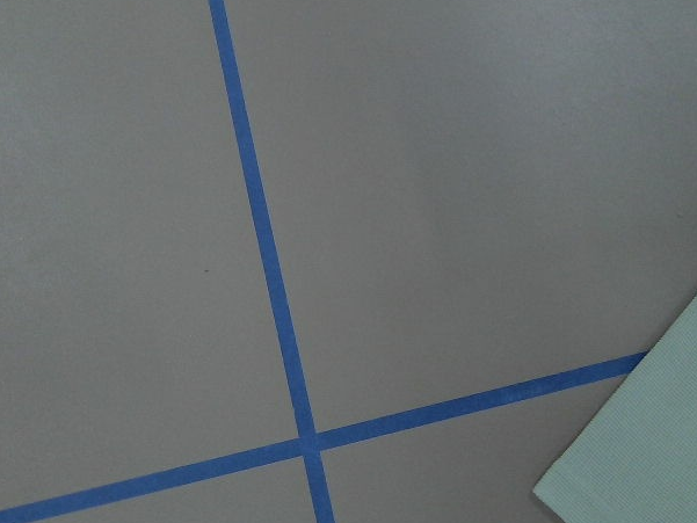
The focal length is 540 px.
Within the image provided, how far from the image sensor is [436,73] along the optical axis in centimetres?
35.5

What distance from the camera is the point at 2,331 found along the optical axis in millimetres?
320

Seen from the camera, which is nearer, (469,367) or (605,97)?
(469,367)

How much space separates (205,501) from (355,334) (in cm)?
12.5

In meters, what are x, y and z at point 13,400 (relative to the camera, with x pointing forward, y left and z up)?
(0.312, 0.194, -0.081)

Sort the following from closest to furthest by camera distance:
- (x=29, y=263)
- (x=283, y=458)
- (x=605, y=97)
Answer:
(x=283, y=458)
(x=29, y=263)
(x=605, y=97)

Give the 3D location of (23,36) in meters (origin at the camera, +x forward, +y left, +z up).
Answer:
(0.358, 0.216, 0.150)

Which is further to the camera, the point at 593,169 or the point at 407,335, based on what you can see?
the point at 593,169

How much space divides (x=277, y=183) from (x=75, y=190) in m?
0.126

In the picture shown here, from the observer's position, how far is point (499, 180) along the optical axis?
0.341 meters

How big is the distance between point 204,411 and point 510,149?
247 mm

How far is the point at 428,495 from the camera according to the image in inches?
11.93

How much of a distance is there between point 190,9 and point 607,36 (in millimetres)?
280

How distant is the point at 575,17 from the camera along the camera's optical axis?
1.196ft

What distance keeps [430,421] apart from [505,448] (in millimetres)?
45

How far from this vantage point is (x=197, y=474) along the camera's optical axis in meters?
0.304

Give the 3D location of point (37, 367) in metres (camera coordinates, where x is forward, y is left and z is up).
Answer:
(0.316, 0.182, -0.062)

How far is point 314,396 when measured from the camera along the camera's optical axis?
12.35 inches

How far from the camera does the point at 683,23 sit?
36.5 centimetres

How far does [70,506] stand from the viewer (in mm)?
300

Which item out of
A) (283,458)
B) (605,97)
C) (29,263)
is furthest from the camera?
(605,97)

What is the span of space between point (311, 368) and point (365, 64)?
0.200 metres
